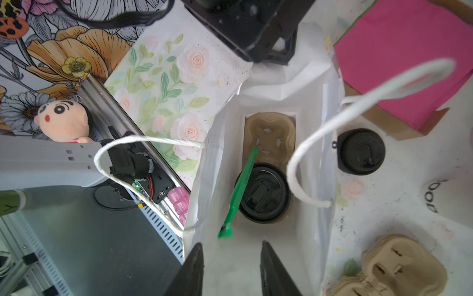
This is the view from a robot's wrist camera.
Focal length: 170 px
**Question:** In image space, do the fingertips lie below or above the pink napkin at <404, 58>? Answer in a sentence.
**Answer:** The fingertips appear below the pink napkin at <404, 58> in the photo.

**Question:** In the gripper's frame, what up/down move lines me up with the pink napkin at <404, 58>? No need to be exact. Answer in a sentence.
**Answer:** The gripper's vertical error to the pink napkin at <404, 58>, expressed in its own frame, is 10 centimetres up.

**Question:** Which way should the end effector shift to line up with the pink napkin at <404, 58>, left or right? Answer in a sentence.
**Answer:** To reach the pink napkin at <404, 58>, the hand has to go right.

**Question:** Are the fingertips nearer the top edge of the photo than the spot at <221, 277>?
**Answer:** Yes.

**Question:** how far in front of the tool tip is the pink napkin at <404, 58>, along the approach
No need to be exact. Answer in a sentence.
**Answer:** For the fingertips to be even with the pink napkin at <404, 58>, the arm must advance 29 centimetres.

